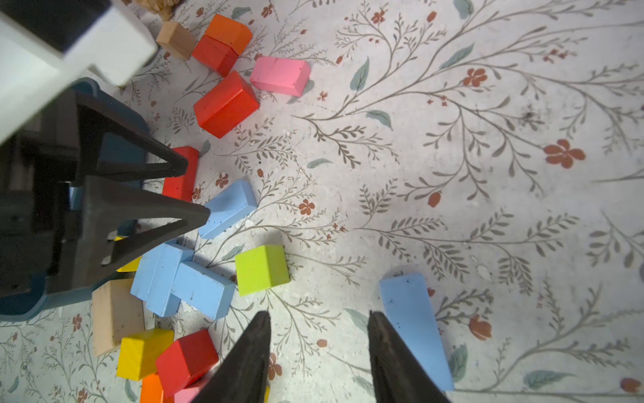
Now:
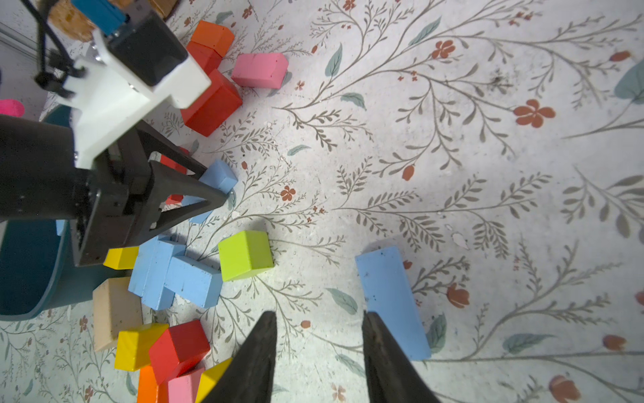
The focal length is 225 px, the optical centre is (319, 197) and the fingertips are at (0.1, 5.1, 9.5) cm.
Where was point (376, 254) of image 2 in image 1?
[402, 281]
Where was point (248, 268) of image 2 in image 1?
[268, 285]
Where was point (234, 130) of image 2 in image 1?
[250, 135]
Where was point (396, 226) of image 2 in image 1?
[420, 253]
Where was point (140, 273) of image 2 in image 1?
[144, 276]
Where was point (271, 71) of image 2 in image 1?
[294, 79]
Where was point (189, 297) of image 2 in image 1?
[196, 305]
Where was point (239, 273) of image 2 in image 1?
[257, 289]
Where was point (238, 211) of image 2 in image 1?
[252, 220]
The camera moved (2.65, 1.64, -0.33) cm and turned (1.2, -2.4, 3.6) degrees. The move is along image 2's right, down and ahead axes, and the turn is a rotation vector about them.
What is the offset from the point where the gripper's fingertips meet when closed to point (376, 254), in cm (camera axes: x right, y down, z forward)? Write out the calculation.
Same point in image 1: (402, 281)
Lens distortion: small
With the camera's turn undone = (402, 281) rotated by (-1.2, 2.4, -3.6) degrees = (419, 282)
Disparity in x = 419 - 376 = 43 px
Pixels from centre = 419 - 319 = 100 px
Depth = (focal length × move right - pixels from centre × move ahead) / disparity = (225 × 2.65 - 100 × (-0.33)) / 43 = (596.25 - (-33)) / 43 = 629.25 / 43 = 14.6 cm
Right of the camera ≈ 3.7 cm
Down from the camera ≈ 3.5 cm
From the fingertips = (right, down, depth) - fingertips = (3.7, 3.5, 14.6) - (0.1, 5.1, 9.5) = (3.6, -1.6, 5.1) cm
Between the fingers? no
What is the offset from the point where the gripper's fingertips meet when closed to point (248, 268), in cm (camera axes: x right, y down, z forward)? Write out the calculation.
Same point in image 1: (268, 285)
Lens distortion: small
With the camera's turn undone = (268, 285) rotated by (-1.2, 2.4, -3.6) degrees = (283, 292)
Disparity in x = 283 - 248 = 35 px
Pixels from centre = 283 - 319 = -36 px
Depth = (focal length × move right - pixels from centre × move ahead) / disparity = (225 × 2.65 - (-36) × (-0.33)) / 35 = (596.25 - 11.88) / 35 = 584.37 / 35 = 16.7 cm
Right of the camera ≈ -5.2 cm
Down from the camera ≈ 4.9 cm
From the fingertips = (right, down, depth) - fingertips = (-5.2, 4.9, 16.7) - (0.1, 5.1, 9.5) = (-5.3, -0.2, 7.2) cm
Between the fingers? no
